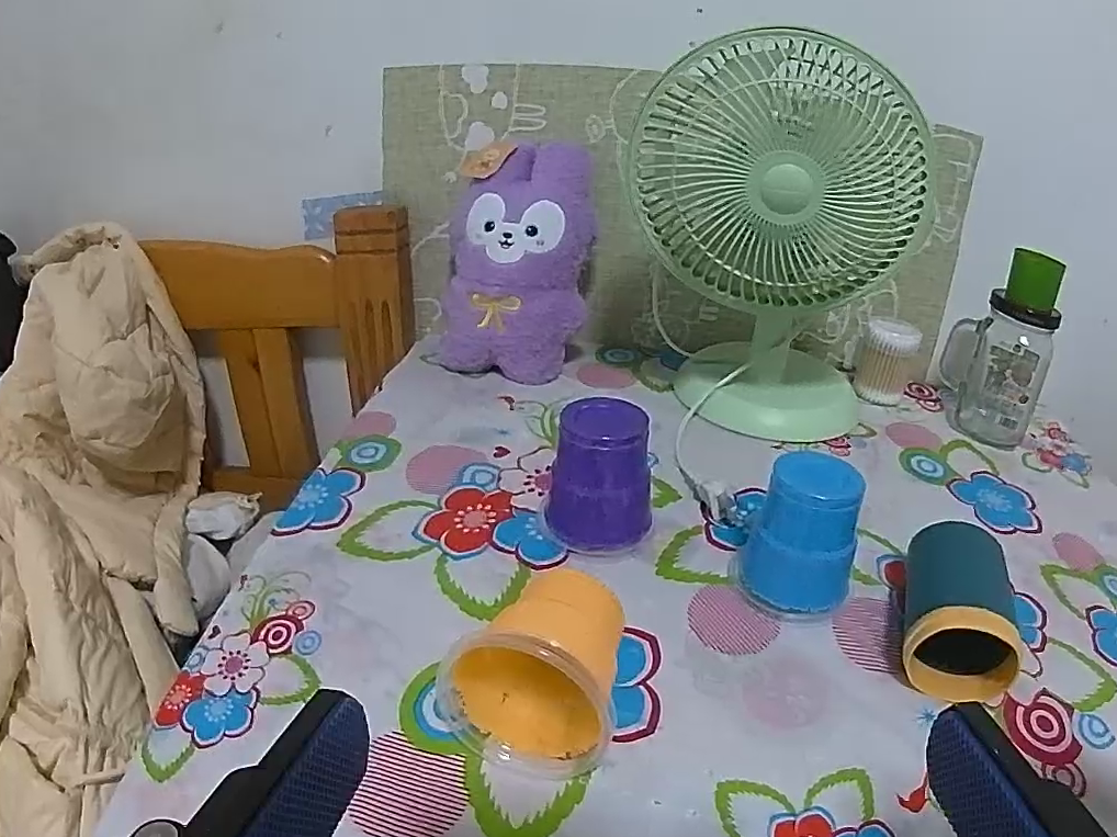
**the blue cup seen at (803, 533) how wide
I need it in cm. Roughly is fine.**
6

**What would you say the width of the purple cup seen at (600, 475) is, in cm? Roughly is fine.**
6

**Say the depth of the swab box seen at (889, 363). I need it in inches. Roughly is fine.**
24

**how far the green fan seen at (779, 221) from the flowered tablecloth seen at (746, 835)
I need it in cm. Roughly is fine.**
37

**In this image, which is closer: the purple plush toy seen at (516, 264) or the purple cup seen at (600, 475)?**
purple cup

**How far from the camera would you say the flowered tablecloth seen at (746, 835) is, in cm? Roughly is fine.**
27

